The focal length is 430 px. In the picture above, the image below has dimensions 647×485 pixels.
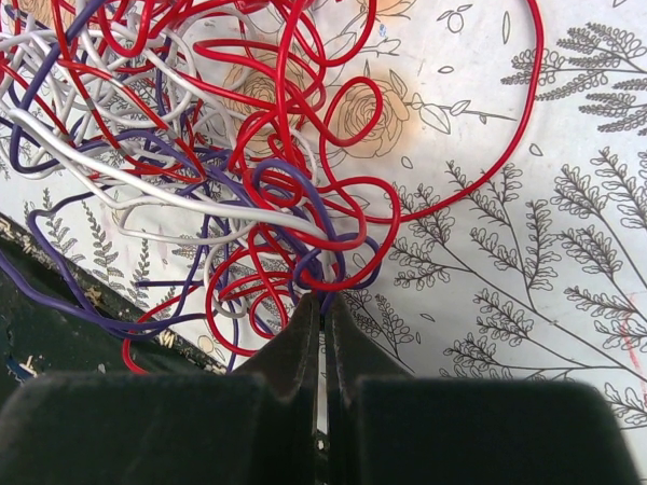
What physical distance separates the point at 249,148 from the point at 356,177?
46mm

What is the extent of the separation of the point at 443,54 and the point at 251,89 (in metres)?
0.070

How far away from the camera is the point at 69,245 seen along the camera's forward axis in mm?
215

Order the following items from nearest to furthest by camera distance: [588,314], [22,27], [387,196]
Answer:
[588,314]
[387,196]
[22,27]

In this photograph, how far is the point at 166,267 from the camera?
0.614 ft

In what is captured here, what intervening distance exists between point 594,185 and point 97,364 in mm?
238

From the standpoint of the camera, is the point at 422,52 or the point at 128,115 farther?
the point at 128,115

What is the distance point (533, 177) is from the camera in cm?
12.1

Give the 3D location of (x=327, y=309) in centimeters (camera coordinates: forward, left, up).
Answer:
(12.6, -0.1, -2.0)

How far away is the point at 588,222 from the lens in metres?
0.116

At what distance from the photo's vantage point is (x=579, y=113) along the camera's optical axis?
11.4 centimetres

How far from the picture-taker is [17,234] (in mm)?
260

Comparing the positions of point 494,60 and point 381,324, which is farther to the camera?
point 381,324

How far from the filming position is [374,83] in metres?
0.137

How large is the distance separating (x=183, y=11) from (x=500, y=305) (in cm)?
13.8

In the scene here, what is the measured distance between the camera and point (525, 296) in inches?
4.93

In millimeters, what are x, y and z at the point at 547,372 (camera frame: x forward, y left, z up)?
(125, -67, -39)

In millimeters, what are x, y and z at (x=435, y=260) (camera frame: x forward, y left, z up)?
(136, -36, -6)

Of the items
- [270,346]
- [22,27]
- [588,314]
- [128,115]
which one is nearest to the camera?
[270,346]

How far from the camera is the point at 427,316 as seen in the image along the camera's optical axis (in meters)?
0.139

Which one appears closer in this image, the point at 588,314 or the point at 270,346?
the point at 270,346

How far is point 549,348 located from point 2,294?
0.962ft
